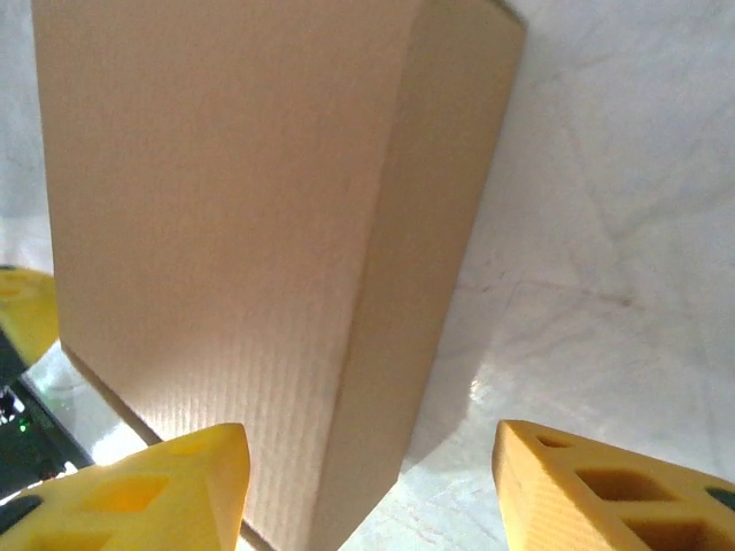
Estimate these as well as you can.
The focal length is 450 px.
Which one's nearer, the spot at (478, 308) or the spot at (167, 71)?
The closer one is the spot at (167, 71).
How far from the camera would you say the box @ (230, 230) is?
The depth is 10.9cm.
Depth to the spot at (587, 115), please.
Roughly 10.7cm from the viewpoint.
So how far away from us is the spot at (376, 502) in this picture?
15.3cm from the camera.
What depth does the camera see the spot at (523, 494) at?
7.6cm from the camera.
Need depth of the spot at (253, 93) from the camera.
The camera is 9.5cm from the spot at (253, 93).
